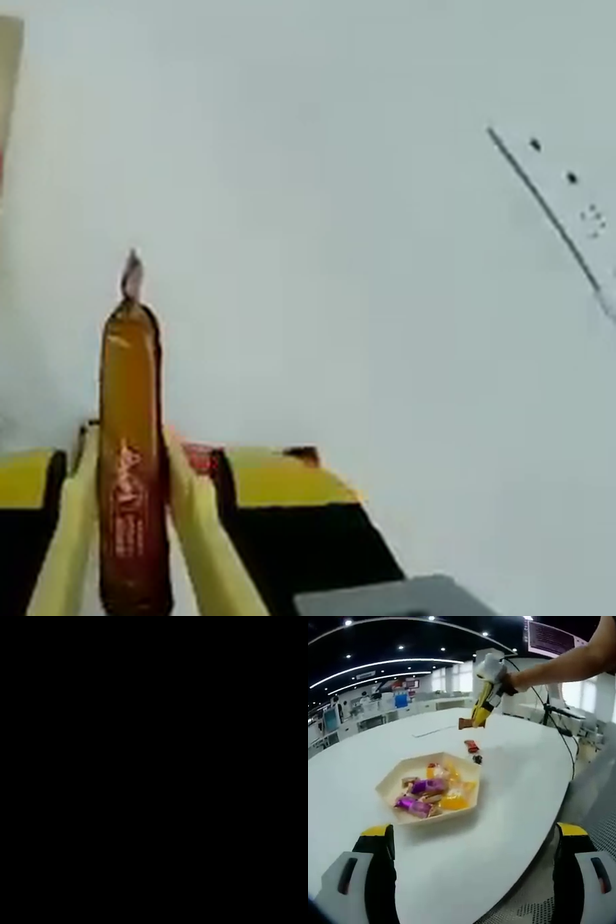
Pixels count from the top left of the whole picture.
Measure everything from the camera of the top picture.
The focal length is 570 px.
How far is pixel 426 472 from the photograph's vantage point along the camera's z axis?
0.817 ft

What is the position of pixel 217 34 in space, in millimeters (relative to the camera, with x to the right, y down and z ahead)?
(-49, -163, 309)

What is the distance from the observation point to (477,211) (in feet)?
1.024

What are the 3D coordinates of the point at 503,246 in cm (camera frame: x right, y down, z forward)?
(11.3, -3.0, 30.9)

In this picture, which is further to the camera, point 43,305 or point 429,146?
point 429,146

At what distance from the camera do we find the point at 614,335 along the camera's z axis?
31.3 centimetres

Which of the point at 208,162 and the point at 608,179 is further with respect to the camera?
the point at 608,179

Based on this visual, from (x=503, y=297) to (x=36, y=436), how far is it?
23.7cm

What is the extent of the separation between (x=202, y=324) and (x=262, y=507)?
16.0cm

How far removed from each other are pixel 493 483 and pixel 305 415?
0.333 feet

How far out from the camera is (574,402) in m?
0.287

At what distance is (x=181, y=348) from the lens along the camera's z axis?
0.774 ft

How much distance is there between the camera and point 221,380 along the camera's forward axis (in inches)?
9.31

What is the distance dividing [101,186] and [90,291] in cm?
5.4

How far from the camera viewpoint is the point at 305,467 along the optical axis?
10.2 centimetres

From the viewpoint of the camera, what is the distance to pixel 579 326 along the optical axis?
0.306 m

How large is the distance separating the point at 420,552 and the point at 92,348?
0.170 metres

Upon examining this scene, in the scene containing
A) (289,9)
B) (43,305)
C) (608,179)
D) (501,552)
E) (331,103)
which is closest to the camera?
(43,305)

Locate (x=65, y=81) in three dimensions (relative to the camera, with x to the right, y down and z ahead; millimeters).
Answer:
(-126, -120, 265)

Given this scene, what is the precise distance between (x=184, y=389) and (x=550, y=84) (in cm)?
34.5

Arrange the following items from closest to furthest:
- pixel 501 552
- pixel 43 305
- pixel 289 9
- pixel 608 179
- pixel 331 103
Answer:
1. pixel 43 305
2. pixel 501 552
3. pixel 331 103
4. pixel 289 9
5. pixel 608 179

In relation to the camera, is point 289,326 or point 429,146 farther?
point 429,146

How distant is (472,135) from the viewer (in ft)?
1.100
